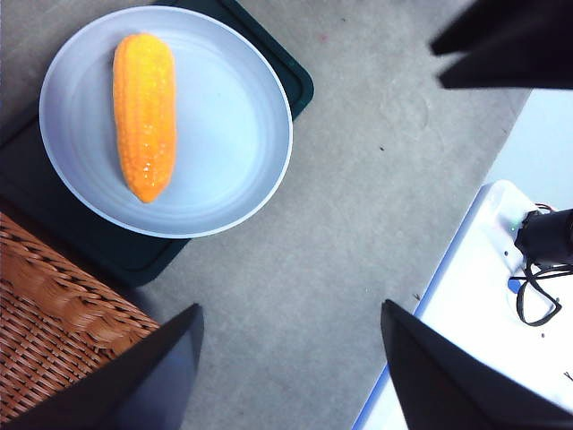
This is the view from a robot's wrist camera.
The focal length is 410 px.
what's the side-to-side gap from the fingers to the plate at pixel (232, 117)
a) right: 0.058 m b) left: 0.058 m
b)
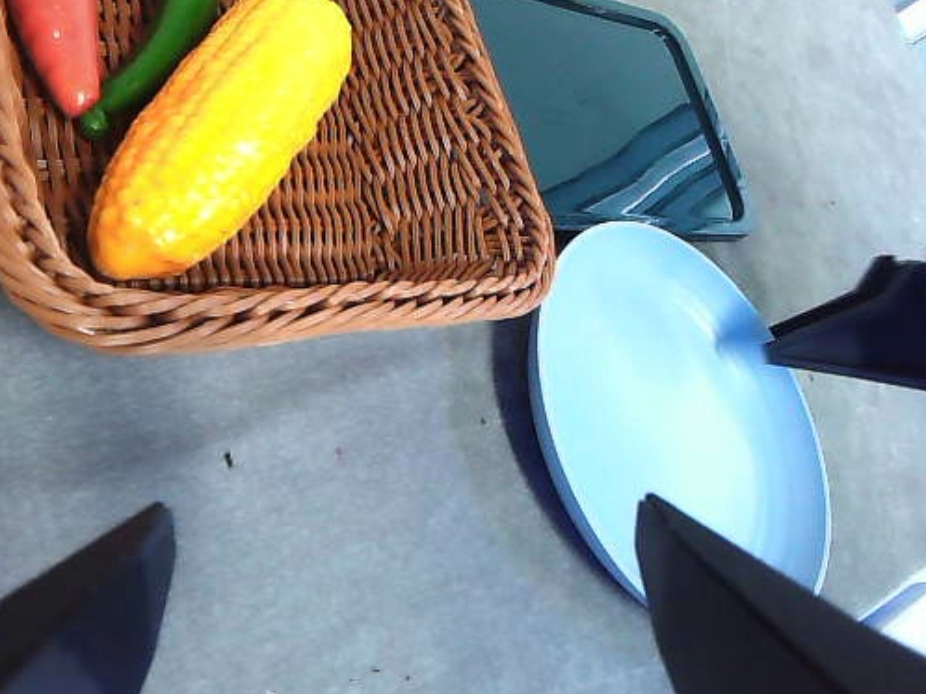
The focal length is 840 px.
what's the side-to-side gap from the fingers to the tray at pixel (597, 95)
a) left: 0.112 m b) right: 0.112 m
b)
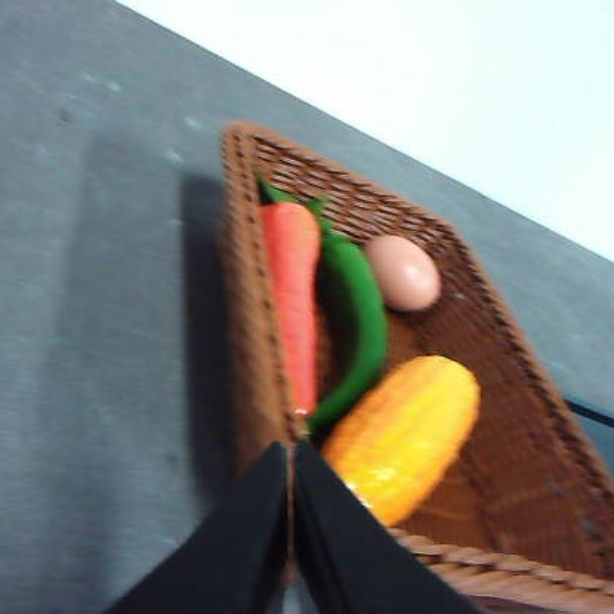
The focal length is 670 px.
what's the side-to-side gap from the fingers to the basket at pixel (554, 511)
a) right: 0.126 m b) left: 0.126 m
a)
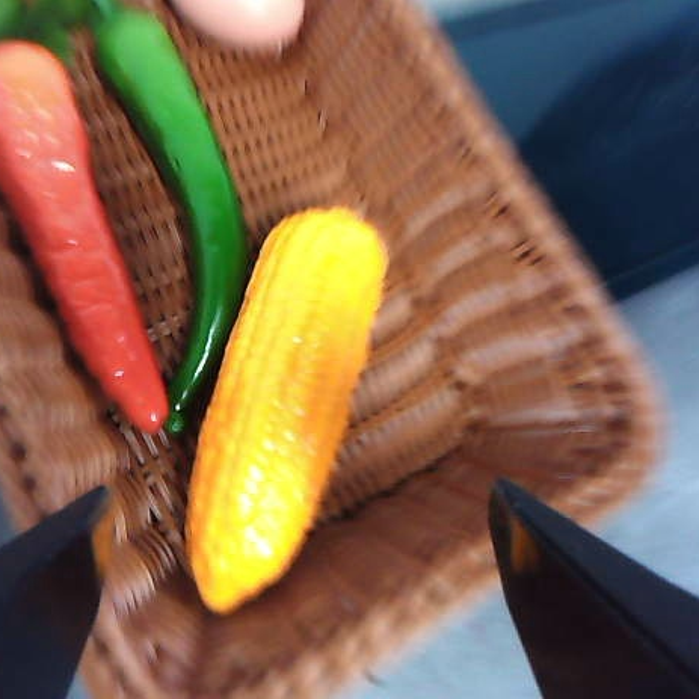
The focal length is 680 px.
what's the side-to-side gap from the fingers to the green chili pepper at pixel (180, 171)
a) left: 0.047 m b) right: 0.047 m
a)
